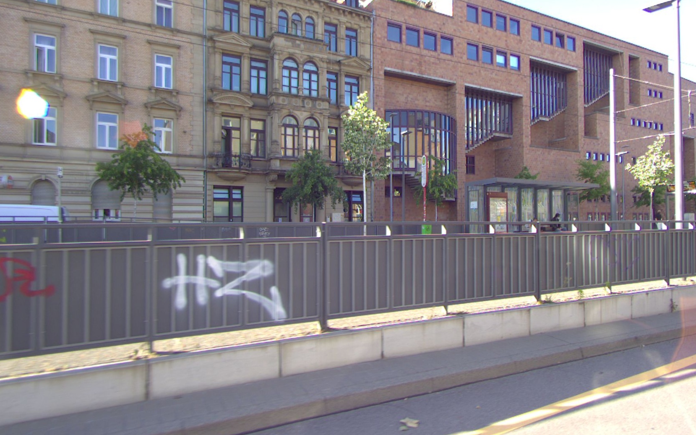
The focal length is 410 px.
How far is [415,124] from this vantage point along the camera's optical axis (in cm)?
3246

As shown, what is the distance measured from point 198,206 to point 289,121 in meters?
8.03

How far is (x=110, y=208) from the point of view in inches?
960

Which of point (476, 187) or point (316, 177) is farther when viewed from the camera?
point (316, 177)

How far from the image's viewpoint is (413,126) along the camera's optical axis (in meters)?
32.5

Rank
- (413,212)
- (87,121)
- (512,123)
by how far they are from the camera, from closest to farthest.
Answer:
1. (87,121)
2. (413,212)
3. (512,123)

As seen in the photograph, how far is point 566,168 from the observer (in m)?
42.9

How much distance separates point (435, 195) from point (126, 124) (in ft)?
68.8

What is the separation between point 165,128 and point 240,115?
4717 mm

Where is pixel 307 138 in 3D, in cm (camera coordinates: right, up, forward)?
(-283, 527, 2865)

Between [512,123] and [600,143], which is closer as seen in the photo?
[512,123]

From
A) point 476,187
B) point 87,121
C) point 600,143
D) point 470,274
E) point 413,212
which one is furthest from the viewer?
point 600,143

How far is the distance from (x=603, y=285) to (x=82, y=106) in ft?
87.0

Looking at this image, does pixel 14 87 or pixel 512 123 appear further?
pixel 512 123

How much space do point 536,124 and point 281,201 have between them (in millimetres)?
33667

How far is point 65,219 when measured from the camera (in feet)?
45.6

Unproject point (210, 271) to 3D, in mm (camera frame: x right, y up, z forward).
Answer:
(-1101, -411, 3325)

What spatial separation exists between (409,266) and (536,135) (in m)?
47.6

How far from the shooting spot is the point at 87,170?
2339 cm

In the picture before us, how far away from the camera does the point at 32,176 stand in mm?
22311

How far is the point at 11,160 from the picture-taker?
860 inches

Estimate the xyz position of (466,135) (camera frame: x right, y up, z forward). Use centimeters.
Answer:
(1107, 737, 3828)

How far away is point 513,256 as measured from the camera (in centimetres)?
490
